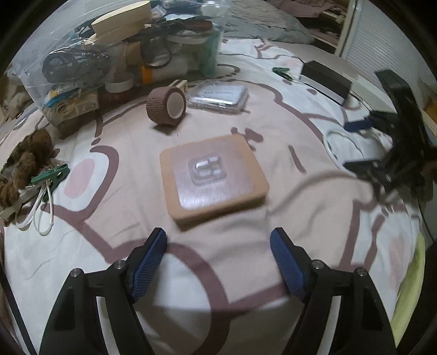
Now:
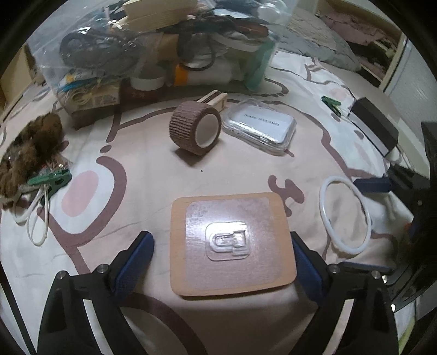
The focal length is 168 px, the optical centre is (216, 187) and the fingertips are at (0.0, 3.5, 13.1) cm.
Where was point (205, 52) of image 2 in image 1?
[163, 52]
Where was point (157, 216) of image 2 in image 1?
[148, 172]
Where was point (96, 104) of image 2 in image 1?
[79, 112]
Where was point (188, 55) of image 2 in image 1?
[149, 57]
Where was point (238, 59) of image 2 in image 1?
[191, 53]
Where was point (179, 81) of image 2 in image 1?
[146, 80]
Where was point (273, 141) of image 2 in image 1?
[229, 104]
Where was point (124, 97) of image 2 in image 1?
[102, 102]
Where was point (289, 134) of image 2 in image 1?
[242, 97]
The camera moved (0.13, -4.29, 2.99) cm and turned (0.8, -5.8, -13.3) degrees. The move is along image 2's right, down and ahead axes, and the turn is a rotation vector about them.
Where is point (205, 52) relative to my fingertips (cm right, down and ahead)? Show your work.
Match in image 1: (163, 52)
Lens distortion: too large to triangulate
Depth ≈ 16.0 cm
Right of the camera ≈ -1.4 cm
Down from the camera ≈ -16.8 cm
Offset = (right, down, depth) - fingertips = (-1.4, -16.8, 16.0) - (0.0, 3.5, 13.1) = (-1.4, -20.3, 2.9) cm
Between the fingers? no
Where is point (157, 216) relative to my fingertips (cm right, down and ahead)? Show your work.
Match in image 1: (148, 172)
Lens distortion: small
Corrected for the turn = (148, 172) rotated by (-0.8, 5.8, 13.3) degrees = (172, 162)
Parallax in y = 162 - 216 = -54 px
Pixels from centre = 162 - 187 = -25 px
Depth = (focal length · move down - pixels from centre · move ahead) / parallax = (168 · (-4.29) - (-25) · 2.99) / (-54) = (-720.72 - (-74.75)) / (-54) = -645.97 / (-54) = 12.0 cm
Right of the camera ≈ -4.5 cm
Down from the camera ≈ 2.2 cm
Offset = (right, down, depth) - fingertips = (-4.5, 2.2, 12.0) - (0.0, 3.5, 13.1) = (-4.5, -1.3, -1.1) cm
Between the fingers? maybe
